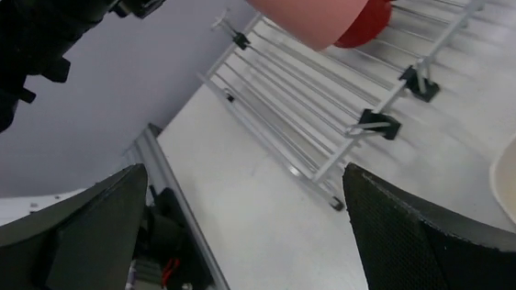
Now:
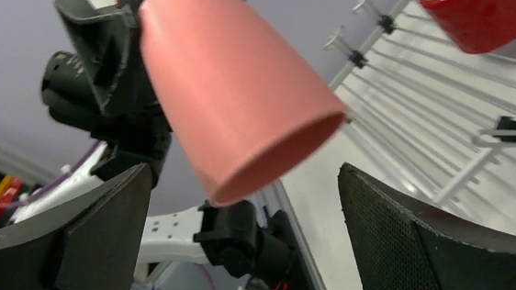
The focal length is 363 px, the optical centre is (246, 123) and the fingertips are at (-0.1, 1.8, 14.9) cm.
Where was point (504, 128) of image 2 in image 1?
[368, 121]
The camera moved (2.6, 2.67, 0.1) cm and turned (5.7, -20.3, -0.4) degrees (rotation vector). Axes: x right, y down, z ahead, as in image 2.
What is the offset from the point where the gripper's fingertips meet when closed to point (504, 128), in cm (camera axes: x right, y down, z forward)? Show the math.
Same point in image 1: (368, 121)
Lens distortion: small, but the point shifts too little to triangulate reliably
Depth ≈ 29.3 cm
Right of the camera ≈ 21.2 cm
Down from the camera ≈ 0.4 cm
Offset = (right, down, depth) - fingertips = (21.2, 0.4, 29.3) - (-0.1, 1.8, 14.9) = (21.3, -1.4, 14.4) cm
Between the fingers? no
